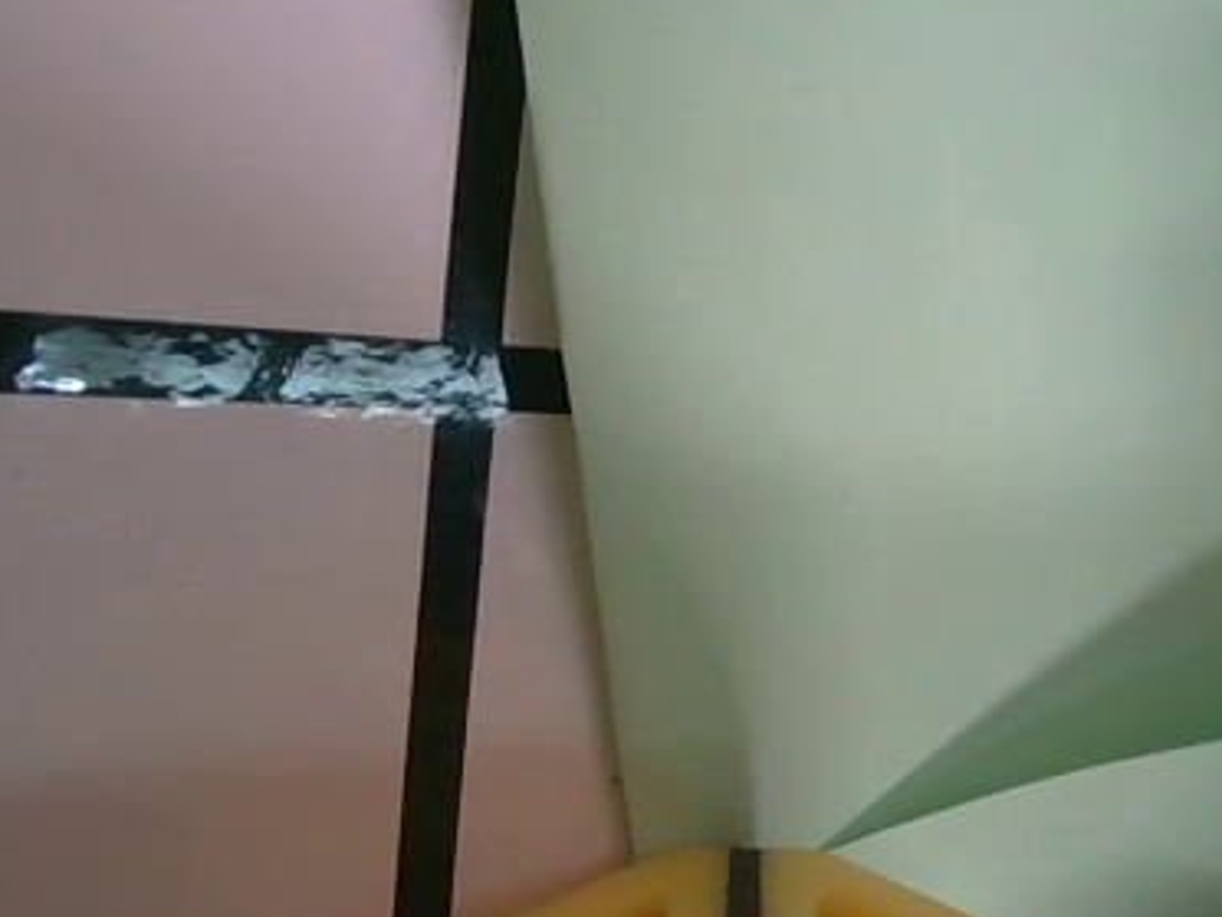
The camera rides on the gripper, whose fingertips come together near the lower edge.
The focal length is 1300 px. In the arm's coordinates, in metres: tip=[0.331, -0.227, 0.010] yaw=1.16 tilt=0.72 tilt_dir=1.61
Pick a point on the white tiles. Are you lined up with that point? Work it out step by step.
White tiles: at (37, 4)
Where the gripper would land if lowered vertically: (717, 898)
Error right in the picture ≈ -0.041 m
Error up in the picture ≈ 0.060 m
Picture right, in the arm's axes = (cos(yaw), sin(yaw)) = (cos(1.16), sin(1.16)) = (0.399, 0.917)
Picture up, in the arm's axes = (-sin(yaw), cos(yaw)) = (-0.917, 0.399)
Move = error right · picture right + error up · picture up = -0.041 · (0.399, 0.917) + 0.060 · (-0.917, 0.399) = (-0.071, -0.014) m
New position = tip + move = (0.331, -0.227) + (-0.071, -0.014) = (0.260, -0.241) m
Length of the move = √((-0.071)² + (-0.014)²) = 0.072 m
Lined up (within 0.02 m)? 0.072 ≥ 0.02, so no
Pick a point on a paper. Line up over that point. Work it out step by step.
Paper: at (960, 271)
Where the gripper would land if lowered vertically: (717, 898)
Error right in the picture ≈ 0.020 m
Error up in the picture ≈ 0.046 m
Picture right, in the arm's axes = (cos(yaw), sin(yaw)) = (cos(1.16), sin(1.16)) = (0.399, 0.917)
Picture up, in the arm's axes = (-sin(yaw), cos(yaw)) = (-0.917, 0.399)
Move = error right · picture right + error up · picture up = 0.020 · (0.399, 0.917) + 0.046 · (-0.917, 0.399) = (-0.034, 0.037) m
New position = tip + move = (0.331, -0.227) + (-0.034, 0.037) = (0.297, -0.190) m
Length of the move = √((-0.034)² + 0.037²) = 0.050 m
Lined up before the move (within 0.02 m)? 0.050 ≥ 0.02, so no
